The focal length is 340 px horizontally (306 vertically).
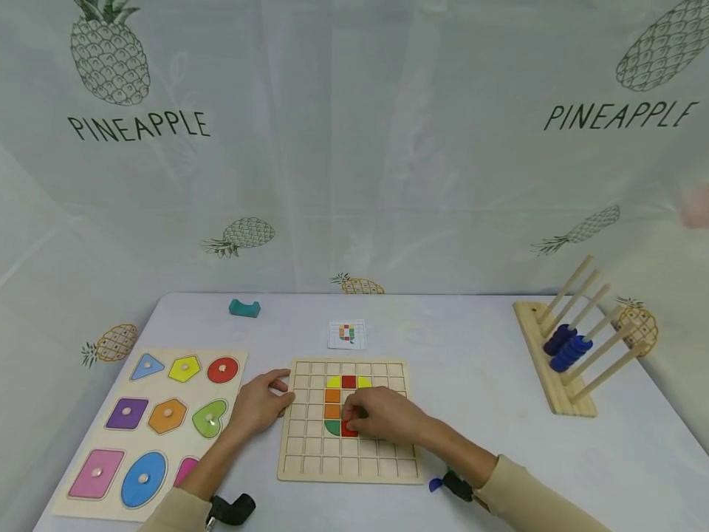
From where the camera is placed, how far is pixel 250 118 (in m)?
0.425

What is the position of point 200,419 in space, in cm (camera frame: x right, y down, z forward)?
(-26.4, 29.2, 55.6)

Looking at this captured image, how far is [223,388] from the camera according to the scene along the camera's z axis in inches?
23.62

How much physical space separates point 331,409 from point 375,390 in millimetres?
105

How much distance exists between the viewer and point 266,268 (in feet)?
2.262

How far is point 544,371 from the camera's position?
0.648 metres

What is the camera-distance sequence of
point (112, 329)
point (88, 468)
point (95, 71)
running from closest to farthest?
point (95, 71) < point (88, 468) < point (112, 329)

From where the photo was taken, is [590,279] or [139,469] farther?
[590,279]

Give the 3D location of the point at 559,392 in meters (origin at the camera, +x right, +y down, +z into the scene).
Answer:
(0.353, 0.244, 0.616)

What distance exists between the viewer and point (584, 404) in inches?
23.75

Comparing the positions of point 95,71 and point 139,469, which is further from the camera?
point 139,469

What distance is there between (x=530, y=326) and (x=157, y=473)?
0.732 metres

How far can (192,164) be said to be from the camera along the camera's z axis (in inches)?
18.84

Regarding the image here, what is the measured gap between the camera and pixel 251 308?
2.401 feet

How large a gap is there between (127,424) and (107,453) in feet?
0.162

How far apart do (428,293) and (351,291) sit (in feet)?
0.583

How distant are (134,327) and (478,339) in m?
0.727

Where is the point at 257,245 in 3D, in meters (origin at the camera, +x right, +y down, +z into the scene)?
(-0.187, -0.045, 0.632)

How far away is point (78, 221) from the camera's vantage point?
20.22 inches

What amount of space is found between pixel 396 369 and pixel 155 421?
0.435 m

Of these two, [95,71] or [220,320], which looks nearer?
[95,71]

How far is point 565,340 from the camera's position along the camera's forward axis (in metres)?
0.640

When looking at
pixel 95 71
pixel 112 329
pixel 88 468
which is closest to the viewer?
pixel 95 71
